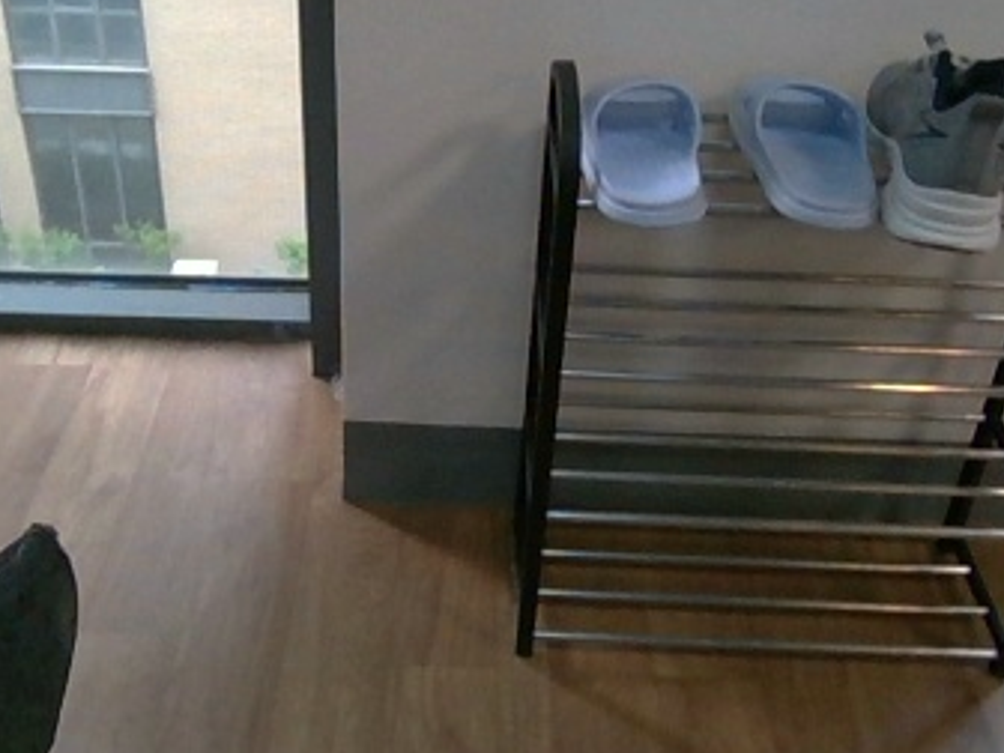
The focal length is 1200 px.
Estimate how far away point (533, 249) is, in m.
1.13
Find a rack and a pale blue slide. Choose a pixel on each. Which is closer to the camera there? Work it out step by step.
Rack: pixel (871, 437), depth ≈ 125.8 cm
Pale blue slide: pixel (796, 126), depth ≈ 98.0 cm
Depths: 98.0 < 125.8
Closer: pale blue slide
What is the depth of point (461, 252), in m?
1.14
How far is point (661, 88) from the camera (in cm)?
99.3
